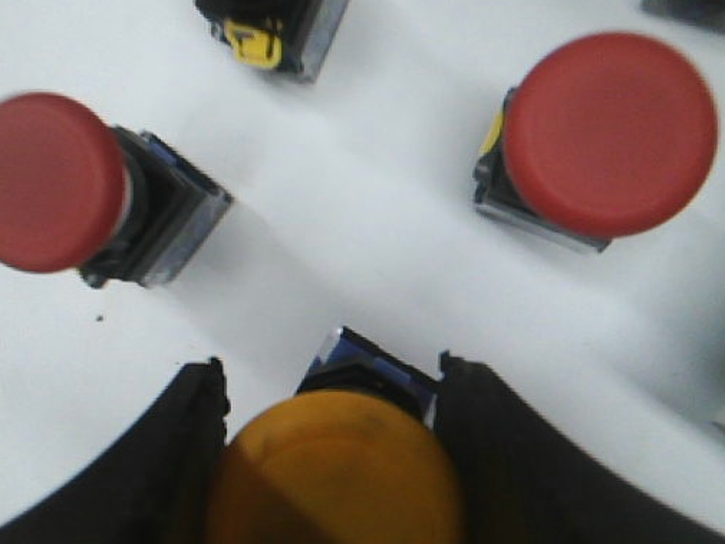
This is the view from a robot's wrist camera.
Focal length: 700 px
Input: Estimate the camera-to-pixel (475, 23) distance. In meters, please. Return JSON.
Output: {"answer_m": 0.211}
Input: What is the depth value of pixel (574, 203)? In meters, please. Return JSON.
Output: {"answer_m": 0.135}
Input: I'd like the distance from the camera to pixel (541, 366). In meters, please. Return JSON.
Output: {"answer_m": 0.209}
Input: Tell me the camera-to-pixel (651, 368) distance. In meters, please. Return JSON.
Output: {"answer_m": 0.206}
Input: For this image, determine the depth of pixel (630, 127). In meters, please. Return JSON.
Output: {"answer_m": 0.134}
